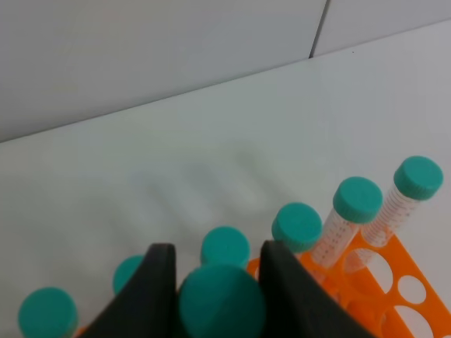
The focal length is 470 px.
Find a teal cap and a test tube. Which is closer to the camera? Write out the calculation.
Teal cap: pixel (47, 318), depth ≈ 17.5 cm
Test tube: pixel (358, 196), depth ≈ 21.9 cm
Compare the depths: 17.5 < 21.9
Answer: teal cap
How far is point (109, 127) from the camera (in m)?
0.381
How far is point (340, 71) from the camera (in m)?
0.452
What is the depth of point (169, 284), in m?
0.101
